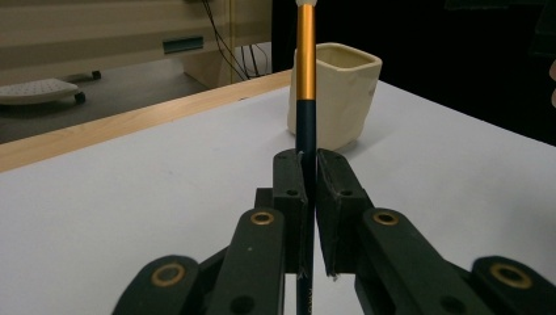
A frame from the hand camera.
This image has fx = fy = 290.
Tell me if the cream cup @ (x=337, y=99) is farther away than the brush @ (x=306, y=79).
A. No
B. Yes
B. Yes
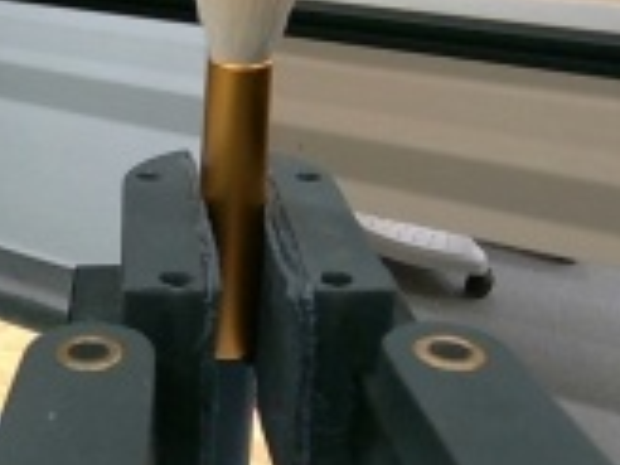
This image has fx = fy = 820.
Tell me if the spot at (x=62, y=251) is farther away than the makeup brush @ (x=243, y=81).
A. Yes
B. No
A. Yes
